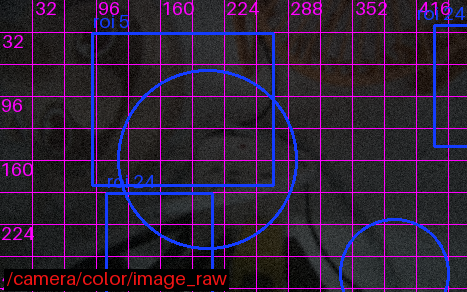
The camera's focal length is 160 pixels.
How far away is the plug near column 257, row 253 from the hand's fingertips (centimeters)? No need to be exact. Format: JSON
{"answer_cm": 2}
